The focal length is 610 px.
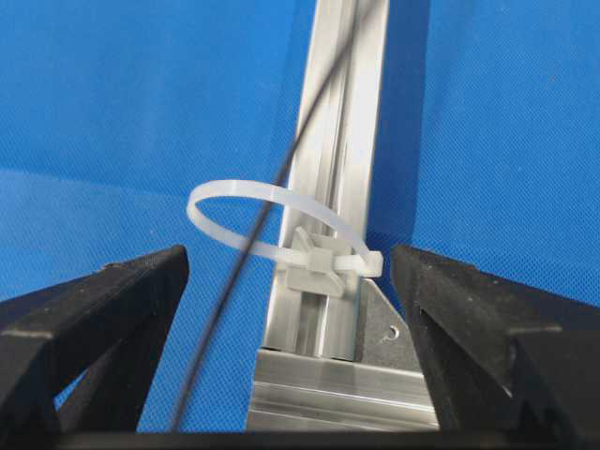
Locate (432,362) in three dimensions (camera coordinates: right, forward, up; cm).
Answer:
(3.0, 13.3, -2.8)

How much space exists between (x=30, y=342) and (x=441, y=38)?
0.795ft

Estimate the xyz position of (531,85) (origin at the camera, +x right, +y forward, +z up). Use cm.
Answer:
(10.4, 26.9, 6.5)

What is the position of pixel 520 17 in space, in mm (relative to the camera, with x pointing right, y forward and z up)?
(104, 283, 101)

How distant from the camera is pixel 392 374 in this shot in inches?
7.49

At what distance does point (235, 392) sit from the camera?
213mm

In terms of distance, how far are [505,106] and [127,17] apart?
171mm

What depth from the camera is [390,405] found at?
18.8 centimetres

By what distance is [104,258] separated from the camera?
229mm

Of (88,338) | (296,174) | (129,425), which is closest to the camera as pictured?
(88,338)

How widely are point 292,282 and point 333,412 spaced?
0.138 ft

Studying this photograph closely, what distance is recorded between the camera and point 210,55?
0.266 m

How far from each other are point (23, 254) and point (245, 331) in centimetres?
8.8

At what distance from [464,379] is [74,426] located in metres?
0.074

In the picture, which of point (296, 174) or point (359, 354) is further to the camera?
point (296, 174)

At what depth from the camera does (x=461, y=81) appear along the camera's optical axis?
0.268m

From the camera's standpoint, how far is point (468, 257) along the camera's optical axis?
0.237 m

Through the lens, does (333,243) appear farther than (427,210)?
No

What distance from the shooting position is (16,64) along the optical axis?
0.259 meters

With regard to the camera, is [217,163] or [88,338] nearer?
[88,338]

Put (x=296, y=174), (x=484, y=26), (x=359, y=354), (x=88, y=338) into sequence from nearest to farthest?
(x=88, y=338) → (x=359, y=354) → (x=296, y=174) → (x=484, y=26)

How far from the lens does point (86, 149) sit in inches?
9.69

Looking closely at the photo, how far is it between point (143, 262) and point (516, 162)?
0.179m
